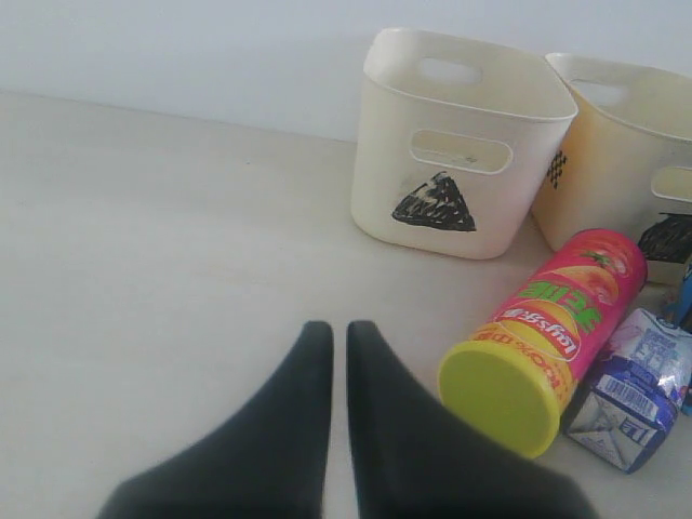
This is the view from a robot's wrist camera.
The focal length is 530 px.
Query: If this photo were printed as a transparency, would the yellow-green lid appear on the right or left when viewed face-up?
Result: right
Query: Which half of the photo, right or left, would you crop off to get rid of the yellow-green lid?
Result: right
